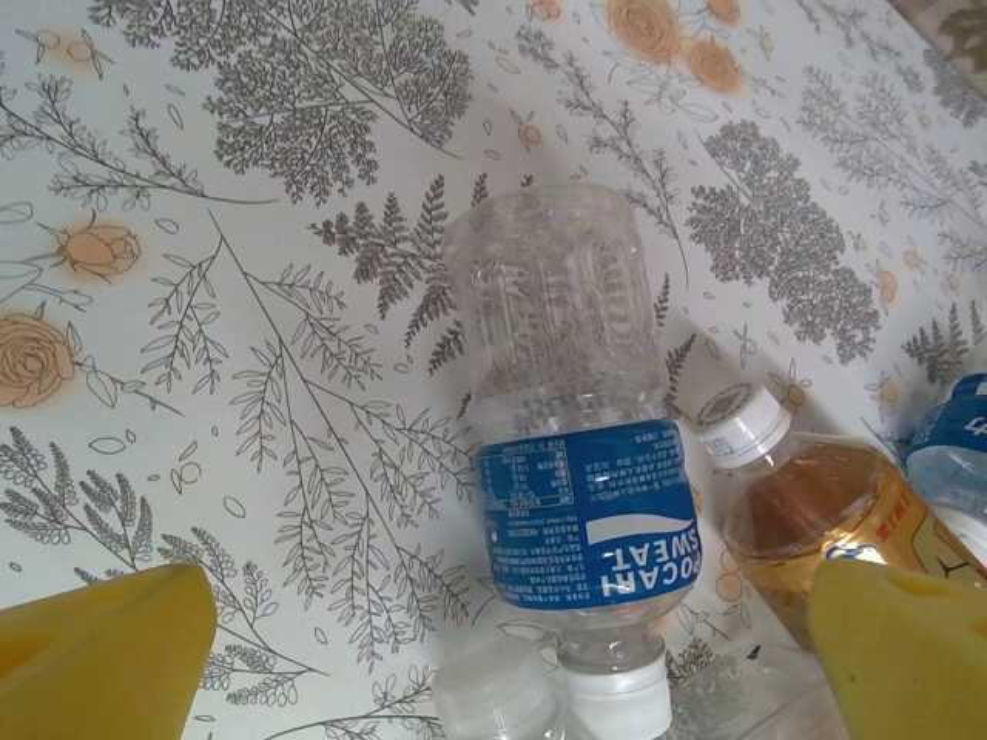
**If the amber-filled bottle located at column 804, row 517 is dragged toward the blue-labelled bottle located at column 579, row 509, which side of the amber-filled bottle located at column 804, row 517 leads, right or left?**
Left.

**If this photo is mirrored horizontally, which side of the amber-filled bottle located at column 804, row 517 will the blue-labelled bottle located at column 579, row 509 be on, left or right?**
Right.

